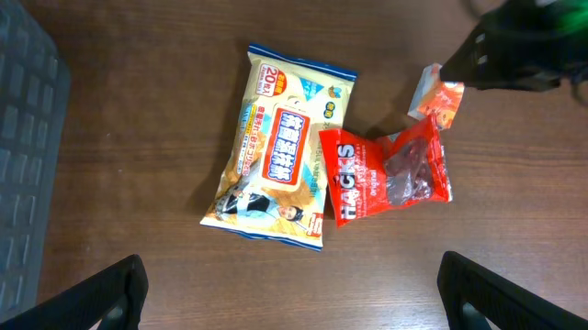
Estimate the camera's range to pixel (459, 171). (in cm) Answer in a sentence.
The estimated depth of pixel (459, 171) from the camera is 39.8 centimeters.

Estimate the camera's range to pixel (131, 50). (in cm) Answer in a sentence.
The estimated depth of pixel (131, 50) from the camera is 36.5 centimeters.

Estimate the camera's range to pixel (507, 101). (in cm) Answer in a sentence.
The estimated depth of pixel (507, 101) from the camera is 42.4 centimeters.

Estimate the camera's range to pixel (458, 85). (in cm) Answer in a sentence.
The estimated depth of pixel (458, 85) from the camera is 34.5 centimeters.

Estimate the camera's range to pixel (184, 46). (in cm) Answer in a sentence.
The estimated depth of pixel (184, 46) from the camera is 37.4 centimeters.

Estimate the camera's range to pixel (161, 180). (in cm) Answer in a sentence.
The estimated depth of pixel (161, 180) from the camera is 34.7 centimeters.

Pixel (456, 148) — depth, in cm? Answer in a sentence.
Pixel (456, 148) is at a depth of 40.2 centimeters.

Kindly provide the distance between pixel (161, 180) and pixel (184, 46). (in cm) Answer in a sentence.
The distance of pixel (161, 180) from pixel (184, 46) is about 17.1 centimeters.

